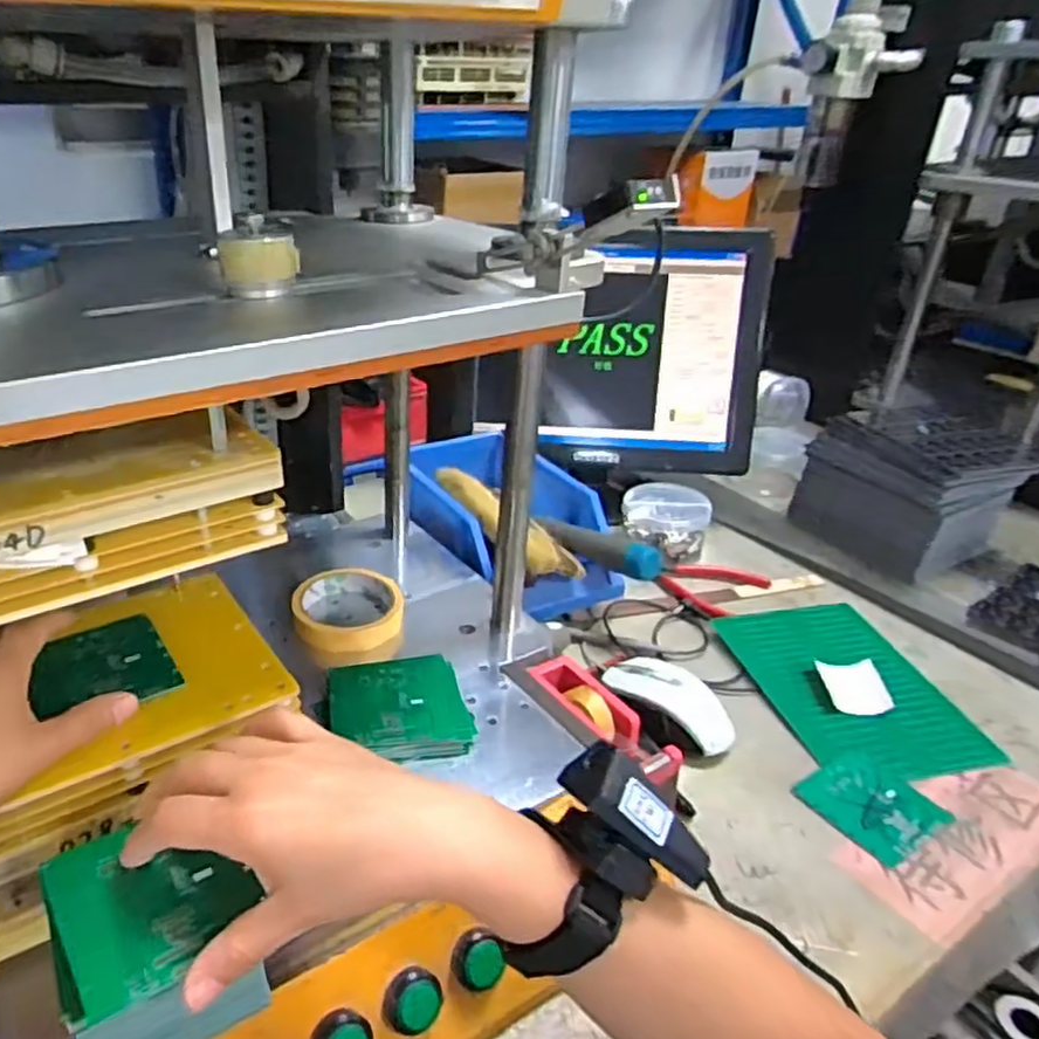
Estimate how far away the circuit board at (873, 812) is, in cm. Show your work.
Edges: (820, 765), (922, 844)
True span ≈ 9.9 cm
Span in pixels = √((922 − 820)² + (844 − 765)²) = 129 px
Focal length ≈ 780 px
Distance = focal length × true span ÷ span in pixels = 780 × 9.9 ÷ 129 = 59.9 cm
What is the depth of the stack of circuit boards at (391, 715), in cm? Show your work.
Edges: (327, 716), (474, 716)
True span ≈ 10.5 cm
Span in pixels = 474 − 327 = 147 px
Distance = focal length × true span ÷ span in pixels = 780 × 10.5 ÷ 147 = 55.7 cm
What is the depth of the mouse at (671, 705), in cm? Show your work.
Edges: (631, 658), (721, 755)
True span ≈ 11.3 cm
Span in pixels = √((721 − 631)² + (755 − 658)²) = 132 px
Distance = focal length × true span ÷ span in pixels = 780 × 11.3 ÷ 132 = 66.8 cm
